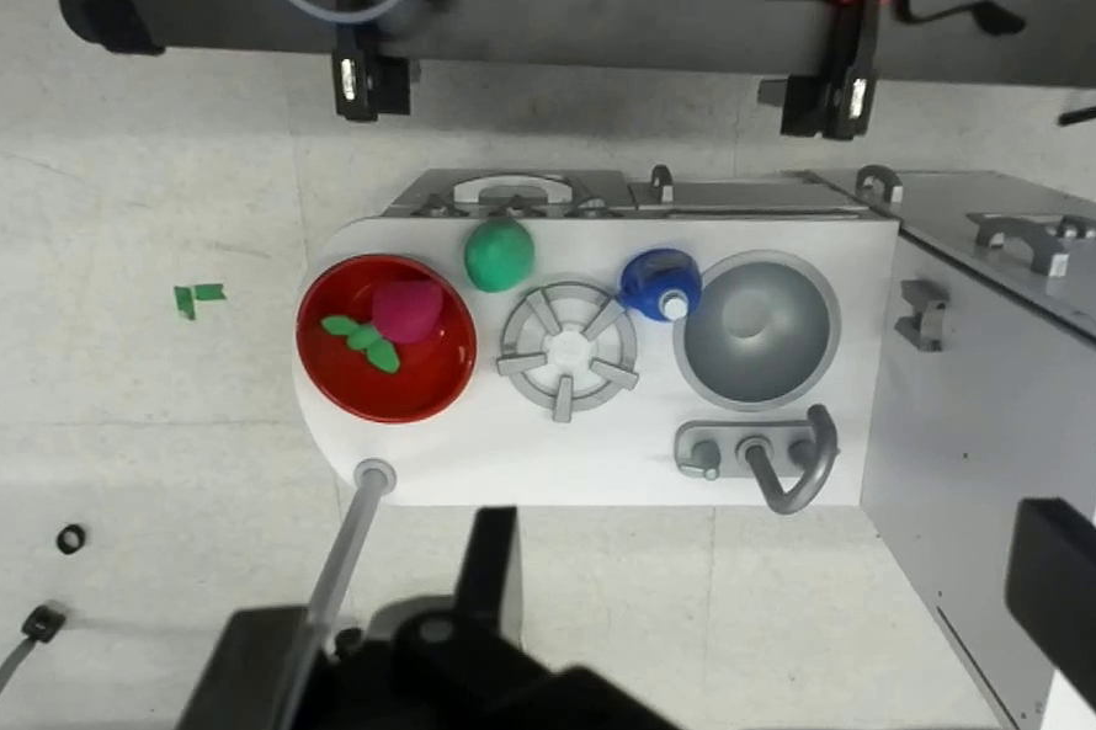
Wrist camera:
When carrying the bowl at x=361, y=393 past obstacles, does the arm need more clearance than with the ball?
Yes
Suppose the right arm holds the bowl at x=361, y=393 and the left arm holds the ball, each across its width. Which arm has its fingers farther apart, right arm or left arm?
Right arm
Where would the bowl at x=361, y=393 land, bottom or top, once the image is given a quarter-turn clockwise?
Top
